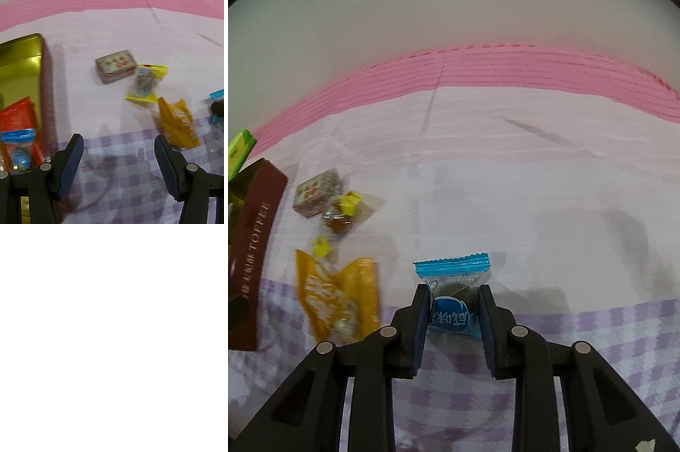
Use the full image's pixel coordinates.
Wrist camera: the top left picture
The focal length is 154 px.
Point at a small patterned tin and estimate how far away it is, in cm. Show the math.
Location: (115, 65)
Endpoints: (112, 53), (120, 79)
Size in pixels = sqrt((120 - 112)^2 + (79 - 53)^2) = 27 px
Real size: about 3.7 cm
Distance = focal length * real size / size in pixels = 154 * 3.7 / 27 = 21.1 cm
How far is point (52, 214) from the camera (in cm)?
4.3
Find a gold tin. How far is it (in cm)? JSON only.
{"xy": [0, 57], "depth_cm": 19.0}
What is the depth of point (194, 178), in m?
0.063
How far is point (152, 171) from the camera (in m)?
0.165
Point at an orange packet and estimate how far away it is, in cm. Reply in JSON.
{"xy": [178, 125], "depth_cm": 15.7}
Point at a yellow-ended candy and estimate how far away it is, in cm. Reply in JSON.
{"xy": [144, 83], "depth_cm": 19.3}
